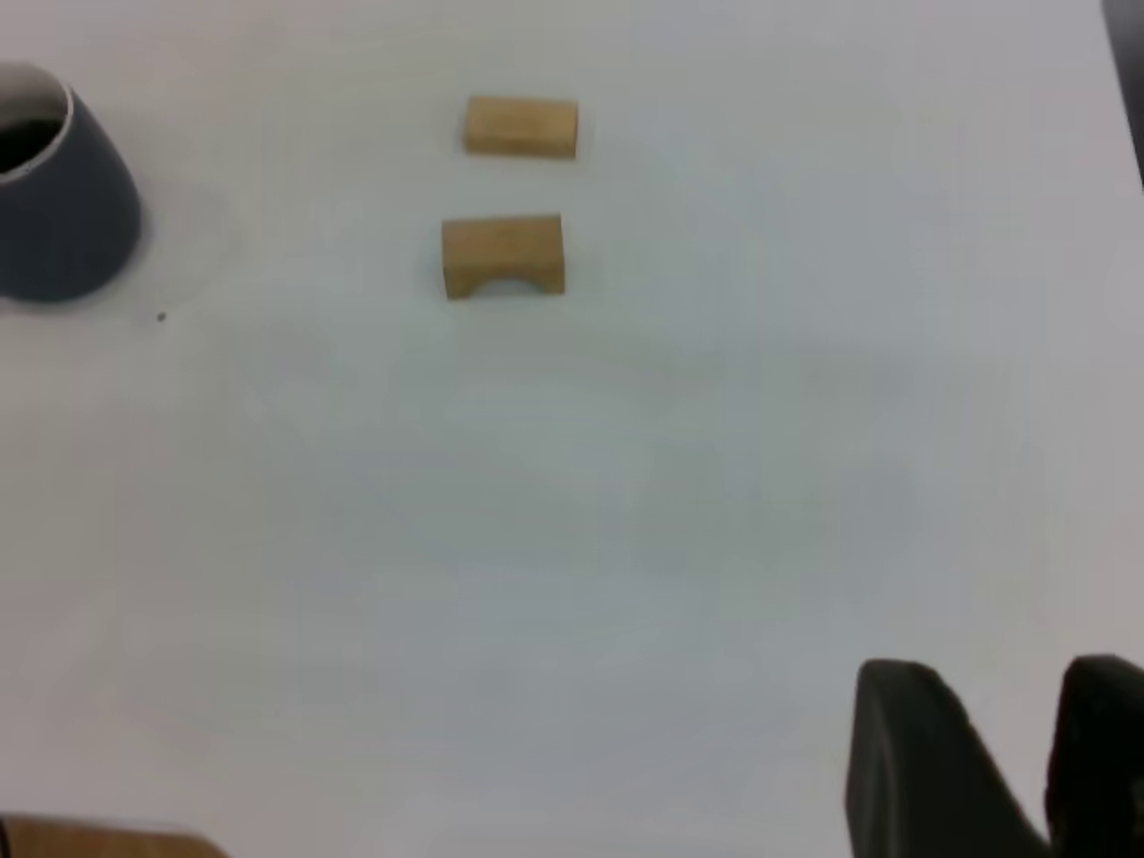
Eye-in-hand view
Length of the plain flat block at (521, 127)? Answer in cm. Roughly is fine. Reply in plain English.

Approximately 7 cm.

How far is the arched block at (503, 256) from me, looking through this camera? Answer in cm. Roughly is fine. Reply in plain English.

Somewhere near 57 cm.

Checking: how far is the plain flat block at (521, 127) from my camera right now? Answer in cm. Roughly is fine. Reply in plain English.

The depth is 64 cm.

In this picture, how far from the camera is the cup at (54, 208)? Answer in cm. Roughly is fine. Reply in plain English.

54 cm, roughly.

